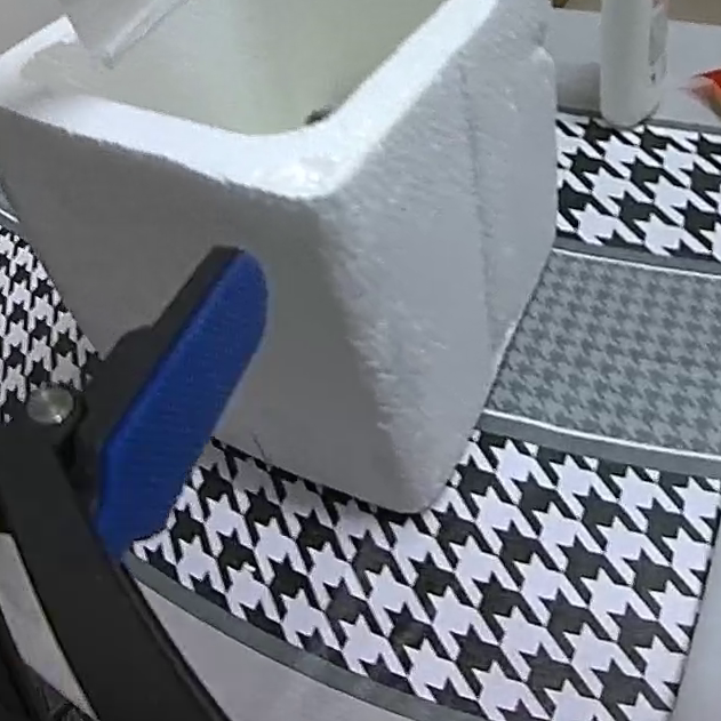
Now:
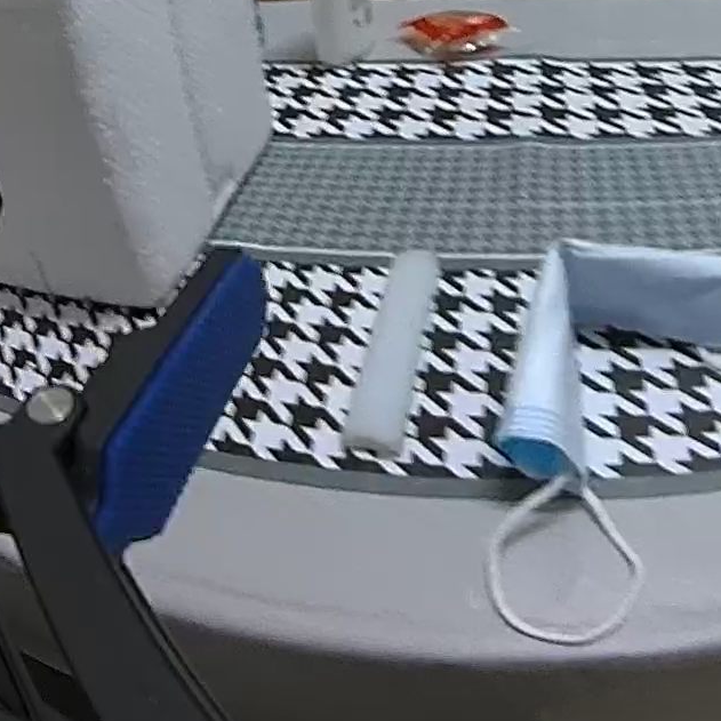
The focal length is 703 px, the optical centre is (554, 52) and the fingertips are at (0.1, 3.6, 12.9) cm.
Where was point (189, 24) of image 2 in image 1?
[492, 165]
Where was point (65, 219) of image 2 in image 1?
[315, 428]
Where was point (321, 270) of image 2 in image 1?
[635, 476]
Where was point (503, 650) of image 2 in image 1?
out of view
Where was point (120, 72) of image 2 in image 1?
[406, 291]
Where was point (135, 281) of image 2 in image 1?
[397, 492]
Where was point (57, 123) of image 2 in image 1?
[322, 361]
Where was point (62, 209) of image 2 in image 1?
[305, 418]
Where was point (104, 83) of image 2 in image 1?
[386, 322]
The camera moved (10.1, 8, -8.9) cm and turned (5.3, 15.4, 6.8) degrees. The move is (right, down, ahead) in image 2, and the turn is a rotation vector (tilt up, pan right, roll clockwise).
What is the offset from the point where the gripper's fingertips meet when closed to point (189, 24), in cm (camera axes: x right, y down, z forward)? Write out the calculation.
In image 1: (492, 165)
Lens distortion: large, but it has little effect on this depth
With the camera's turn undone = (492, 165) rotated by (-5.3, -15.4, -6.8) degrees = (308, 261)
Disparity in y = 261 - 24 = 237 px
Pixels from centre = 261 - 52 = 209 px
Depth = (focal length * move down - pixels from centre * move ahead) / disparity = (703 * 8 - 209 * (-8.9)) / 237 = (5624 - (-1860.1)) / 237 = 7484.1 / 237 = 31.6 cm
Right of the camera ~ -18.2 cm
Down from the camera ~ -1.4 cm
Offset = (right, down, depth) - fingertips = (-18.2, -1.4, 31.6) - (0.1, 3.6, 12.9) = (-18.3, -5.0, 18.7) cm
Is that point where the fingertips would close? no
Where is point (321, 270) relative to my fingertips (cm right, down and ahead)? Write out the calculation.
In image 1: (635, 476)
Lens distortion: too large to triangulate
Estimated depth ~ 31.2 cm
Right of the camera ~ -11.1 cm
Down from the camera ~ 10.4 cm
Offset = (right, down, depth) - fingertips = (-11.1, 10.4, 31.2) - (0.1, 3.6, 12.9) = (-11.2, 6.8, 18.3) cm
Is that point where the fingertips would close? no
